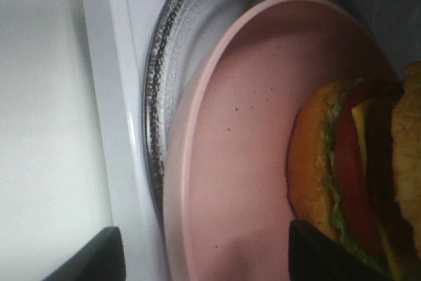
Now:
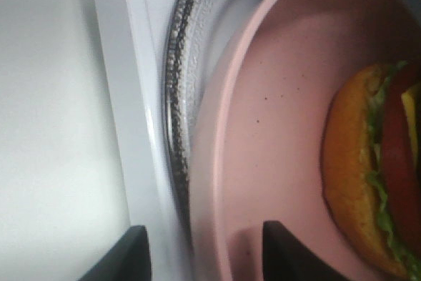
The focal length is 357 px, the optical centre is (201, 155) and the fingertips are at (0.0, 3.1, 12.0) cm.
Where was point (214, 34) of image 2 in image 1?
[191, 51]
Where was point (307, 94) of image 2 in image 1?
[276, 105]
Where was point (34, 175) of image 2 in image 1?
[25, 175]
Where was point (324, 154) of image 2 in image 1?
[289, 160]
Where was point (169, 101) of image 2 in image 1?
[148, 111]
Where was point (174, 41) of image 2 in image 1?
[154, 58]
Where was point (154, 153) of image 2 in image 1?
[134, 156]
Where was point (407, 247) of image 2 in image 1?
[357, 243]
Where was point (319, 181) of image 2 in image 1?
[285, 184]
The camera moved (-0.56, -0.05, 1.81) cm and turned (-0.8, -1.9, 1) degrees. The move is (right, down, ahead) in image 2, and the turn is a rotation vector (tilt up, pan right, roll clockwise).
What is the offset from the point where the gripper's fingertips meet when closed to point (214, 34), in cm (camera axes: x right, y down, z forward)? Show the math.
In image 1: (191, 51)
Lens distortion: small
With the camera's turn undone = (191, 51) rotated by (0.8, 1.9, -1) degrees = (201, 46)
Disparity in x = 201 - 214 = -13 px
Pixels from centre = 201 - 201 = 0 px
Depth = (focal length * move right - pixels from centre * move ahead) / disparity = (357 * (-0.56) - 0 * 1.81) / (-13) = (-199.92 - 0) / (-13) = -199.92 / (-13) = 15.4 cm
Right of the camera = (x - centre x) * depth / focal length = (214 - 201) * 15.4 / 357 = 0.6 cm
Down from the camera = (y - centre y) * depth / focal length = (34 - 155) * 15.4 / 357 = -5.2 cm
From the fingertips = (right, down, depth) - fingertips = (0.6, -5.2, 15.4) - (0.0, 3.1, 12.0) = (0.6, -8.3, 3.4) cm
Is that point where the fingertips would close? no
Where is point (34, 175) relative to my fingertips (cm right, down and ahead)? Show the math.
In image 1: (25, 175)
Lens distortion: small
With the camera's turn undone = (25, 175) rotated by (0.8, 1.9, -1) degrees = (40, 173)
Disparity in x = 40 - 34 = 6 px, too small to triangulate
Depth by eye ≈ 14.5 cm
Right of the camera = (x - centre x) * depth / focal length = (34 - 201) * 14.5 / 357 = -6.8 cm
Down from the camera = (y - centre y) * depth / focal length = (175 - 155) * 14.5 / 357 = 0.8 cm
From the fingertips = (right, down, depth) - fingertips = (-6.8, 0.8, 14.5) - (0.0, 3.1, 12.0) = (-6.8, -2.3, 2.5) cm
Is that point where the fingertips would close? no
